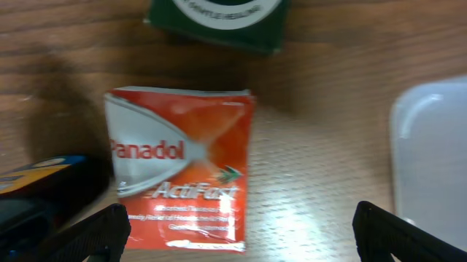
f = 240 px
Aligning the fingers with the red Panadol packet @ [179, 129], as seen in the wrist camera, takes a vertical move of 0.026 m up.
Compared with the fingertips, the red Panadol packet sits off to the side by 0.024 m to the left.
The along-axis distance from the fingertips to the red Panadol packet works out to 0.026 m.
